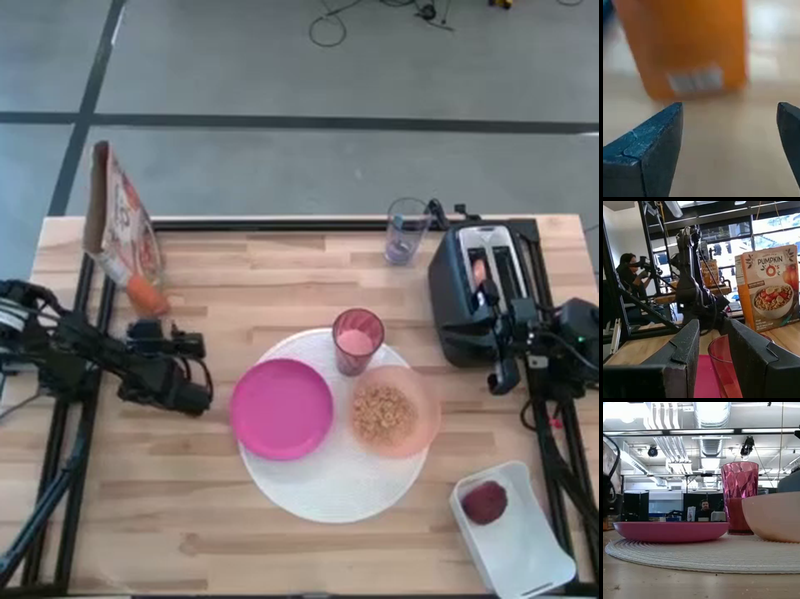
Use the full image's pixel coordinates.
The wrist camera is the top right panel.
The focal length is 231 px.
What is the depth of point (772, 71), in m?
0.171
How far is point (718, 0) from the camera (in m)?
0.104
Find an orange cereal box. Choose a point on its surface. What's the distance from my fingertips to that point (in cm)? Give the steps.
Where the fingertips would meet: at (731, 111), depth ≈ 11.0 cm
Orange cereal box: at (683, 20), depth ≈ 10.6 cm
Forward = object depth - fingertip depth = 10.6 - 11.0 = -0.4 cm
Right of the fingertips ≈ -2.2 cm
Down from the fingertips ≈ -4.3 cm
Distance = sqrt(forward^2 + right^2 + down^2) = sqrt((-0.4)^2 + (-2.2)^2 + (-4.3)^2) = 4.8 cm
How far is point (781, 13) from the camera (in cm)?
21.8
